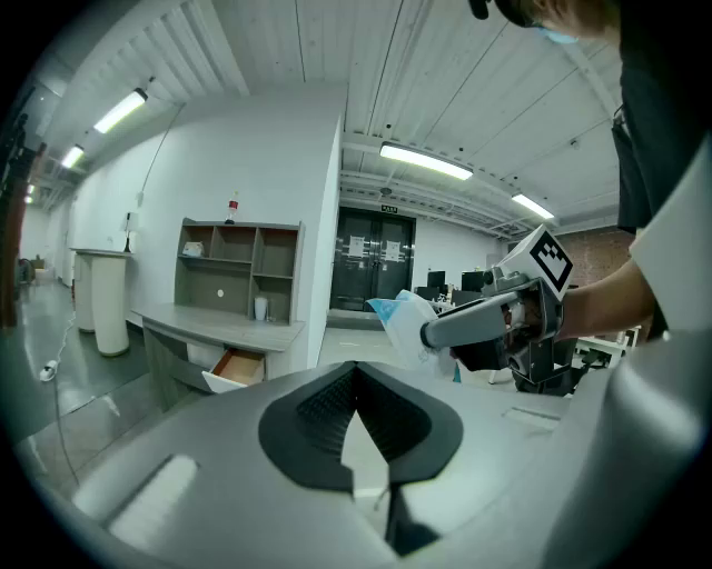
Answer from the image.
Between the spot at (294, 368) and the spot at (337, 152), the nearer to the camera turns out to be the spot at (294, 368).
Relative to the camera, the spot at (388, 241) sits at a depth of 13.1 feet.
Between the spot at (458, 213) and the spot at (231, 330), the one more in the foreground is the spot at (231, 330).
